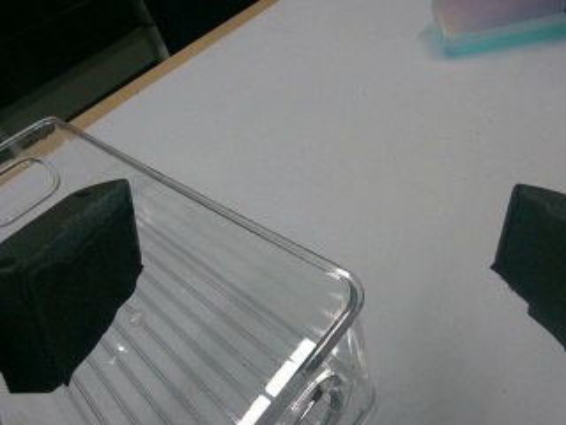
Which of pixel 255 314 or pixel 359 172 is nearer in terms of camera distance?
pixel 255 314

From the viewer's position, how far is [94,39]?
5.525ft

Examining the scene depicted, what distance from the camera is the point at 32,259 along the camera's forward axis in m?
0.062

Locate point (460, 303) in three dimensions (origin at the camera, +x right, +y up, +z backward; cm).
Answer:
(8.2, -4.2, -17.5)

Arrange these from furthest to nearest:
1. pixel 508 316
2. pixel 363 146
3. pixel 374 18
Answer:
pixel 374 18 > pixel 363 146 > pixel 508 316

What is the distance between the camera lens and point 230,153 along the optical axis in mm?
312

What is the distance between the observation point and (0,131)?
137.4 centimetres

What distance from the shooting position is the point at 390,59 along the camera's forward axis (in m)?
0.358

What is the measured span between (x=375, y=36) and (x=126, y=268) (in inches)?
15.45

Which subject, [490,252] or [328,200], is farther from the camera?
[328,200]

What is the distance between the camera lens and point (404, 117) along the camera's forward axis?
287 millimetres

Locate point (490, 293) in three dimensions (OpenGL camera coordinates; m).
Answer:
(0.096, -0.037, -0.175)

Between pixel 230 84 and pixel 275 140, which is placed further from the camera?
pixel 230 84

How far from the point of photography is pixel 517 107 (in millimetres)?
264

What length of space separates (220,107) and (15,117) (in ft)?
4.591

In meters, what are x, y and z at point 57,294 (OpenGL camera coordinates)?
(-0.038, -0.014, -0.066)

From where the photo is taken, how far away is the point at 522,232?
0.271ft

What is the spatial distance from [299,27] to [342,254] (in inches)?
14.09

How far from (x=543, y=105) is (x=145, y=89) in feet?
1.293

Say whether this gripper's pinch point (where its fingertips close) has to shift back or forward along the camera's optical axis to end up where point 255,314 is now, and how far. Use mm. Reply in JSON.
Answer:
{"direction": "forward", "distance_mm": 86}

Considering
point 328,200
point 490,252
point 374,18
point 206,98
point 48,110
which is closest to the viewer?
point 490,252

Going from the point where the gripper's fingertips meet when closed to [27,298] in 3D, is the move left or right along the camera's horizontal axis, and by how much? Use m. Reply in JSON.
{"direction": "left", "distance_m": 0.052}

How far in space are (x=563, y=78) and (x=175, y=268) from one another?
0.302 m

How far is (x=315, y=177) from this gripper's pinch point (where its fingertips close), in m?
0.154

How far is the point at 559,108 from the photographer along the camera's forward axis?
0.825 ft

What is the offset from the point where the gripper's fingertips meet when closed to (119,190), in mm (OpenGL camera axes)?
(-48, 7, 25)

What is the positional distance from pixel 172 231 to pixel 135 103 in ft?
0.760
